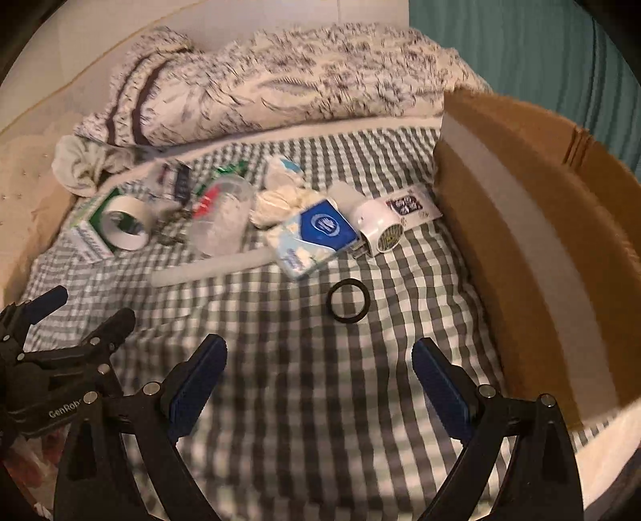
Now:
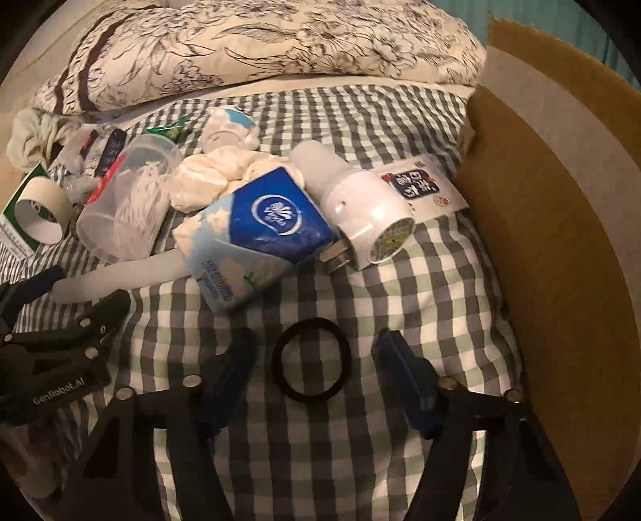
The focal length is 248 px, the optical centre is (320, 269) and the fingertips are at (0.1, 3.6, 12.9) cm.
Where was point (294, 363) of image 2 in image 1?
[338, 303]
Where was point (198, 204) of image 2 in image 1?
[275, 220]
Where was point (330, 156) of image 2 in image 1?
[352, 190]
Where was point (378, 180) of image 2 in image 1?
[383, 204]
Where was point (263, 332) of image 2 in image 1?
[319, 287]
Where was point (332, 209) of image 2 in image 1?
[355, 221]
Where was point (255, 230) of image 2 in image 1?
[315, 233]
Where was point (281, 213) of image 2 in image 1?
[328, 224]
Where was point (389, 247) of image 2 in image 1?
[389, 242]
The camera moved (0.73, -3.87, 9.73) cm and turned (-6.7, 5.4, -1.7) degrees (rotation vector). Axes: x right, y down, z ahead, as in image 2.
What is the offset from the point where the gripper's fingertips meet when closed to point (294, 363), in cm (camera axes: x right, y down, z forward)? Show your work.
In image 1: (338, 303)
Lens distortion: small
Corrected for the turn = (338, 303) rotated by (6.7, -5.4, 1.7) degrees = (314, 274)
Parallax in y = 274 - 363 = -89 px
Pixels from centre = 274 - 269 = 5 px
Depth = (focal length * move down - pixels from centre * move ahead) / parallax = (248 * (-3.87) - 5 * 9.73) / (-89) = (-959.76 - 48.65) / (-89) = -1008.41 / (-89) = 11.3 cm
Right of the camera ≈ -1.3 cm
Down from the camera ≈ 4.6 cm
From the fingertips = (right, down, depth) - fingertips = (-1.3, 4.6, 11.3) - (0.1, 3.6, 12.9) = (-1.4, 1.0, -1.6) cm
Between the fingers? yes
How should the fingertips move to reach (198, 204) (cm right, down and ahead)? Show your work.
In image 1: (275, 220)
Lens distortion: too large to triangulate
Depth ≈ 14.1 cm
Right of the camera ≈ -7.8 cm
Down from the camera ≈ -4.1 cm
From the fingertips = (right, down, depth) - fingertips = (-7.8, -4.1, 14.1) - (0.1, 3.6, 12.9) = (-7.9, -7.7, 1.2) cm
Between the fingers? no
